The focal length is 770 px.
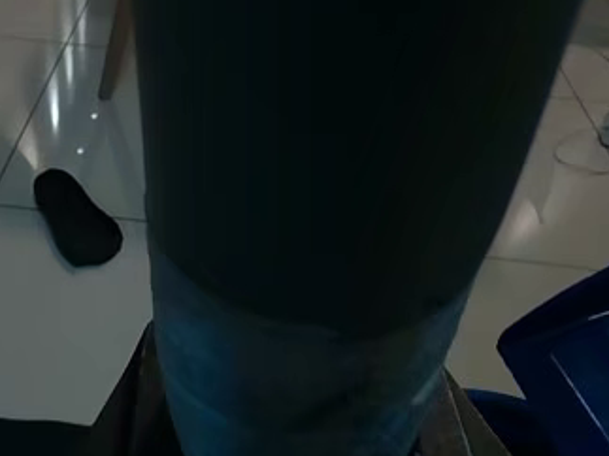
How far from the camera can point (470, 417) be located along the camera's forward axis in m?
0.079

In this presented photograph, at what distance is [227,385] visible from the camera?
6.0 centimetres

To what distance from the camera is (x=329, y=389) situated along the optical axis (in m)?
0.059

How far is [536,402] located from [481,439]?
50.1cm

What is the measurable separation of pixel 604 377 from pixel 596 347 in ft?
0.075

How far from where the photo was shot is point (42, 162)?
1283mm

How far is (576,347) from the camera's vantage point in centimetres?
57.1

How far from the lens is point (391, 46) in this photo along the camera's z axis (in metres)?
0.051

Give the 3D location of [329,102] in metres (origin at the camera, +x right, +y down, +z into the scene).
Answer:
(0.002, -0.009, 0.054)

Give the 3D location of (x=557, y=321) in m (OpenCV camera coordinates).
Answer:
(0.181, 0.067, 0.573)

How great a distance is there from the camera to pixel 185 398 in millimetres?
65

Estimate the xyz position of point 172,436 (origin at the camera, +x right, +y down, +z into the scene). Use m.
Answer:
(-0.012, 0.018, 0.067)

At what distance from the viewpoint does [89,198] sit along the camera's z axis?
1.198 m

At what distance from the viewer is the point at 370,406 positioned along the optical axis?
0.061 metres
